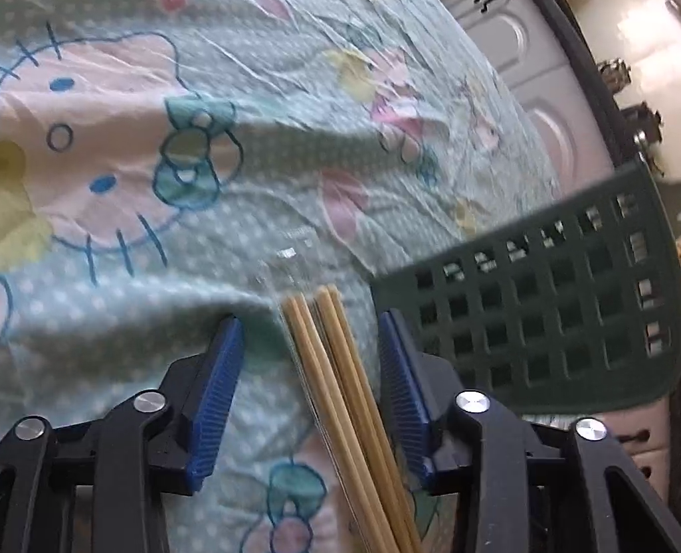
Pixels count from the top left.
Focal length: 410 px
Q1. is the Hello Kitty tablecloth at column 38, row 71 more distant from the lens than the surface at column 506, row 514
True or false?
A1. true

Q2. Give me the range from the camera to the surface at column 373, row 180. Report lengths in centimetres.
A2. 19.5 centimetres

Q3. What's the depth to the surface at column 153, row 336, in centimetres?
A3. 10.0 centimetres

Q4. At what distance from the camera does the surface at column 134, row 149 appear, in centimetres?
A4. 10.4 centimetres

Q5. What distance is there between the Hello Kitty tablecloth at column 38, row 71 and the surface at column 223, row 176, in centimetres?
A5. 7.0 centimetres

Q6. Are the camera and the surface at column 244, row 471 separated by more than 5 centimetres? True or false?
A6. true

